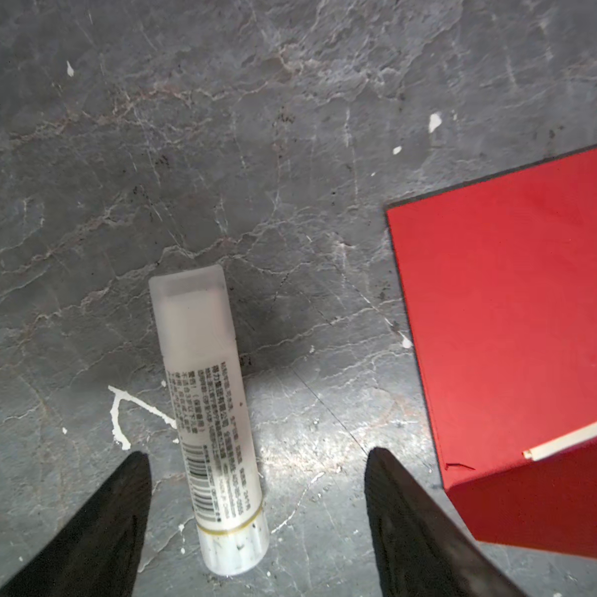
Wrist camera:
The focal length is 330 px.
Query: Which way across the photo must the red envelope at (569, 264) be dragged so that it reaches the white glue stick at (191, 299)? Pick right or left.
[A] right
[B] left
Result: B
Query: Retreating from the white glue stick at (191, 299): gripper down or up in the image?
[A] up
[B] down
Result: B
